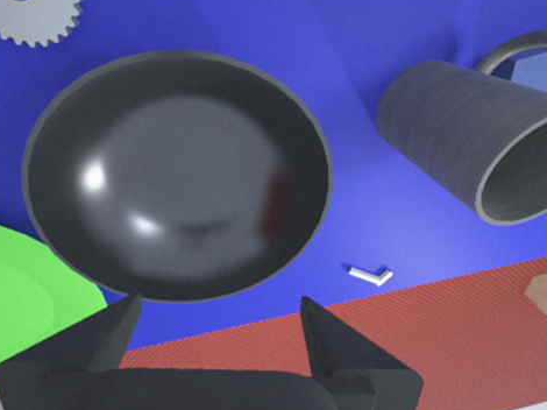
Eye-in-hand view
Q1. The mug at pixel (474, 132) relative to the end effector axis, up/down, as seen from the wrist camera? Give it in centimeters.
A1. Up 6.4 cm

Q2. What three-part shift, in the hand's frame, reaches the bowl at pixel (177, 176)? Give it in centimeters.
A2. Left 4.5 cm, up 1.8 cm, forward 12.3 cm

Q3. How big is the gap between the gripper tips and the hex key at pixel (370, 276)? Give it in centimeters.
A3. 27.2 cm

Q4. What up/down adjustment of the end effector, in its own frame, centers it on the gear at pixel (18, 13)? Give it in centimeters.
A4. Up 12.3 cm

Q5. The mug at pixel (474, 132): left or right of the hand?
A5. Right

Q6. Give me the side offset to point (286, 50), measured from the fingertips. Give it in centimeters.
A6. Right 3.7 cm

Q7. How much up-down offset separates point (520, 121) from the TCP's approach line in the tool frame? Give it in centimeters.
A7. Up 7.1 cm

